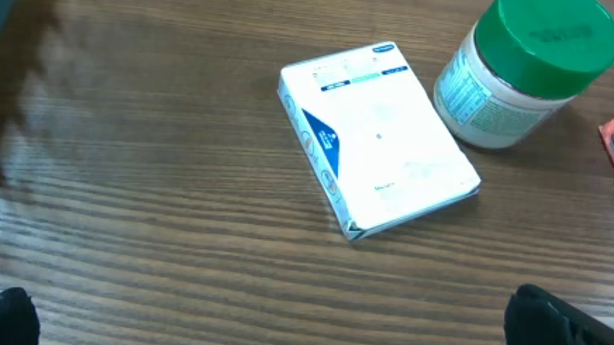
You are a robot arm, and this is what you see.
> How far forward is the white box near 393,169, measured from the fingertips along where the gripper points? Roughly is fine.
Counting only the direction the gripper points, the white box near 393,169 is ahead of the jaw tips by 15 centimeters.
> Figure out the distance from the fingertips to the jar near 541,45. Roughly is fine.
Measured at the fingertips, my distance to the jar near 541,45 is 21 centimeters.
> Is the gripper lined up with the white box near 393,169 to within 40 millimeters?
No.
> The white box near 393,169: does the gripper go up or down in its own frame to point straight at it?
To aim directly at the white box near 393,169, the end effector must shift, in its own frame, down.
